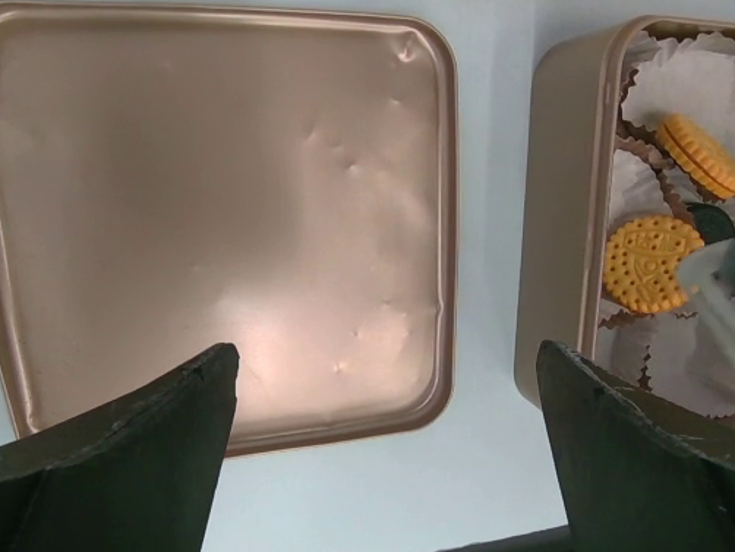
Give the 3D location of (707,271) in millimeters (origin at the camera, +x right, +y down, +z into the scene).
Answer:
(177, -2, 289)

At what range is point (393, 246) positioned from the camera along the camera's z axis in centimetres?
26.1

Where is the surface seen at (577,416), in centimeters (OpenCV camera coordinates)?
(4.3, 2.9, 11.5)

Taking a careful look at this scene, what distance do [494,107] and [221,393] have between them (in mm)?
187

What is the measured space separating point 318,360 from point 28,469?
193mm

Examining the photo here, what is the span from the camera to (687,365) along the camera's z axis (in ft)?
0.996

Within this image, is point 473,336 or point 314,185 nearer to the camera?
point 314,185

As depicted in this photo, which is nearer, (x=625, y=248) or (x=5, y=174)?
(x=5, y=174)

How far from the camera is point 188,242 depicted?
0.785ft

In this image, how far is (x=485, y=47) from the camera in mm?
254

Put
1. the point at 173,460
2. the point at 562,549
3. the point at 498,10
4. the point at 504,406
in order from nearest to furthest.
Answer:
the point at 173,460
the point at 498,10
the point at 504,406
the point at 562,549

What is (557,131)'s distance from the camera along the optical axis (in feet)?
0.806

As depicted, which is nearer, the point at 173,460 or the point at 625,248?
the point at 173,460

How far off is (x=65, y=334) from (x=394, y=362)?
5.57 inches

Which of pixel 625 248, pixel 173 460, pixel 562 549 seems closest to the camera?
pixel 173 460

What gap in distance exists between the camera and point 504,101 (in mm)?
262

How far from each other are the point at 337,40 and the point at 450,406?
0.586 feet

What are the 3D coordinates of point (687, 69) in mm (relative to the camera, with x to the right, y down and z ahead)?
(153, -99, 267)

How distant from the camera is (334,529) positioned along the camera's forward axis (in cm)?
28.6

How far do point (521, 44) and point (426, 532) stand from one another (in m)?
0.248

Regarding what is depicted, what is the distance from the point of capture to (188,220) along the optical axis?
9.35 inches

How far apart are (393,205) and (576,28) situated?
0.120 metres

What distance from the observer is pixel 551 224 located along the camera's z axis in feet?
0.832
